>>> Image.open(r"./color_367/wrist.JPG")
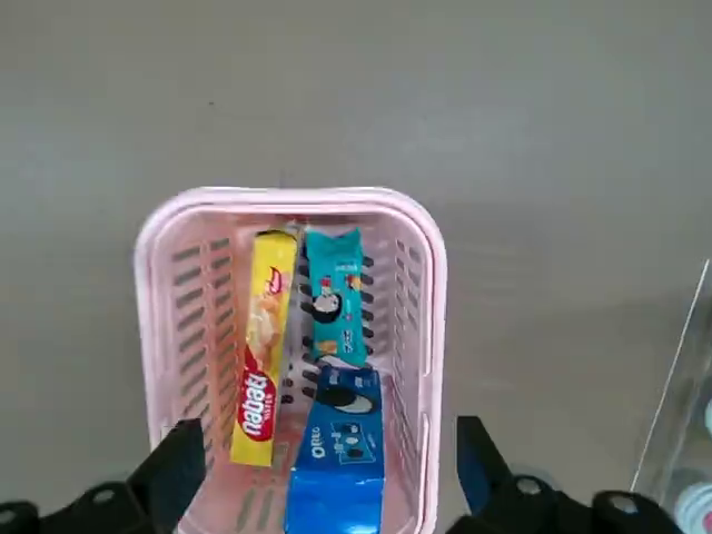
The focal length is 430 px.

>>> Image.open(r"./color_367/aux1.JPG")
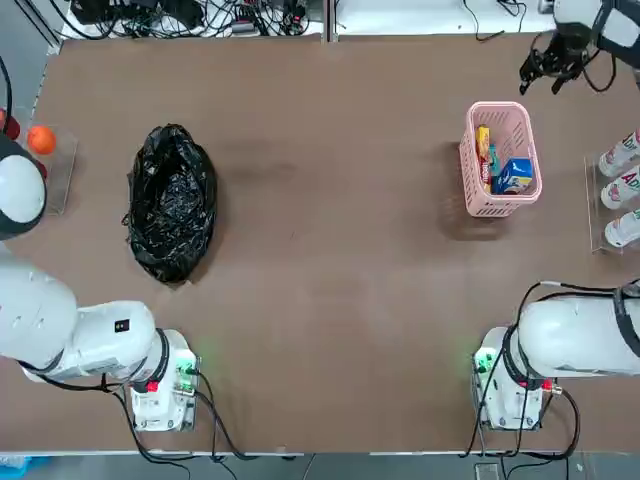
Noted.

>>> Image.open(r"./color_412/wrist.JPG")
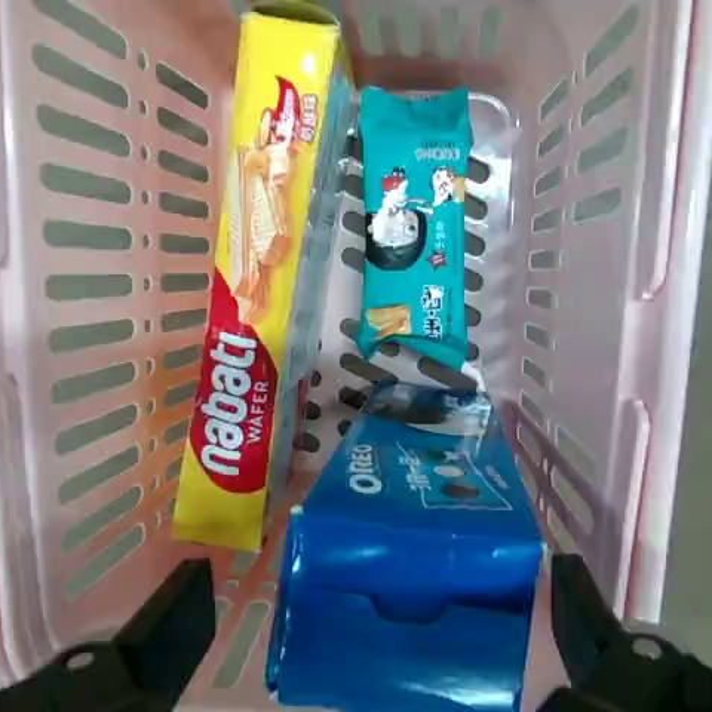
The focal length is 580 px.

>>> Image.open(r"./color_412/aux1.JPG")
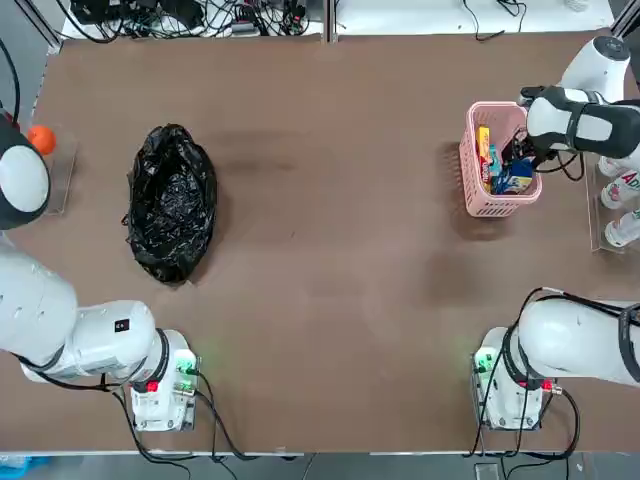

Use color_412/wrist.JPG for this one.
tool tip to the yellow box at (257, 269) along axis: 56 mm.
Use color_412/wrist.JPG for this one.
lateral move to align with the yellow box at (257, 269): 49 mm left.
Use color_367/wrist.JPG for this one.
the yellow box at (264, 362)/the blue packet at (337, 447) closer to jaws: The blue packet.
